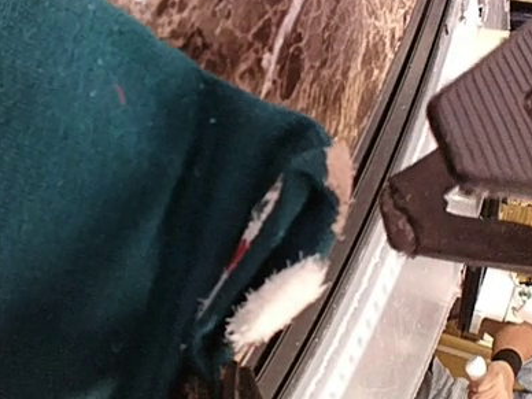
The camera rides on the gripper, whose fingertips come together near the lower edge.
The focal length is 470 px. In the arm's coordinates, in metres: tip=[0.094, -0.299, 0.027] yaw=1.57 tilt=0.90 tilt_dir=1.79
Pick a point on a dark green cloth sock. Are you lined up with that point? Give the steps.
Dark green cloth sock: pixel (19, 189)
Going straight down, the gripper lands at: (180, 364)
Error right in the image ≈ -0.031 m
Error up in the image ≈ 0.052 m
Image right, in the arm's axes = (cos(yaw), sin(yaw)) = (cos(1.57), sin(1.57)) = (0.001, 1.000)
Image up, in the arm's axes = (-sin(yaw), cos(yaw)) = (-1.000, 0.001)
Move = error right × image right + error up × image up = -0.031 × (0.001, 1.000) + 0.052 × (-1.000, 0.001) = (-0.052, -0.031) m
Goal = tip + move = (0.094, -0.299) + (-0.052, -0.031) = (0.042, -0.330) m
Length of the move = √((-0.052)² + (-0.031)²) = 0.061 m
Lined up (within 0.02 m)? 0.061 ≥ 0.02, so no
